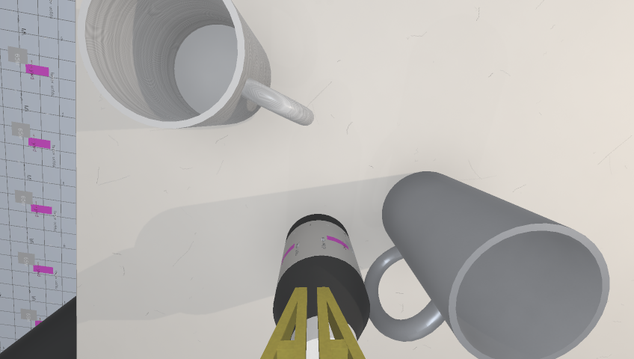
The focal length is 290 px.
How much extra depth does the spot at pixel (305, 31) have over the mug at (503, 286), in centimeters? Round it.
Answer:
roughly 3 centimeters
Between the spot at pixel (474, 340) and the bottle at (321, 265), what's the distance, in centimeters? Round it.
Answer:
roughly 8 centimeters
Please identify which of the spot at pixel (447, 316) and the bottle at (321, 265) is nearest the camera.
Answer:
the spot at pixel (447, 316)
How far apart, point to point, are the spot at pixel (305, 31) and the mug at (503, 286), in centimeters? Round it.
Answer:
roughly 20 centimeters
